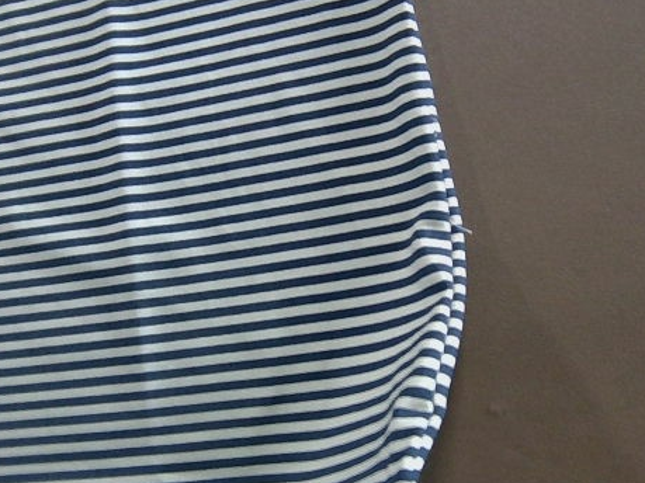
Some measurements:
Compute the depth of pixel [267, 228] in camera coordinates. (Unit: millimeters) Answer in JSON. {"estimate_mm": 226}
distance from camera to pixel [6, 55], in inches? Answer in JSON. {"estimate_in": 10.5}
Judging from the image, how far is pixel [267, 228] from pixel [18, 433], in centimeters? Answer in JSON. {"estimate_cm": 11.4}
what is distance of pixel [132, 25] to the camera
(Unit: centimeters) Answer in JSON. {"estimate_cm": 25.5}
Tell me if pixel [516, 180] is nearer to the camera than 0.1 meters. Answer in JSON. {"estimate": false}
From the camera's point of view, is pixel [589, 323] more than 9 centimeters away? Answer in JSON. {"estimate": true}
